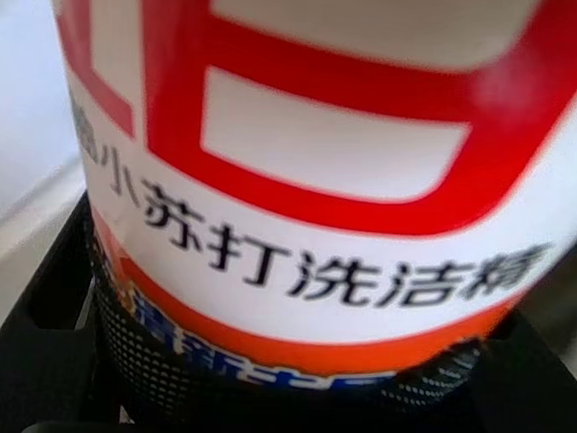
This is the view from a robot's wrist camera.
camera range to point column 46, row 94: 51 cm
Distance (point column 46, row 94, point column 37, row 3): 9 cm
point column 37, row 3/point column 52, row 202 closer to camera: point column 37, row 3
point column 24, row 170 depth from viewpoint: 54 cm
straight-line distance point column 52, row 202 to point column 6, row 208: 6 cm
depth at point column 6, row 208: 54 cm
depth to point column 58, row 188: 59 cm
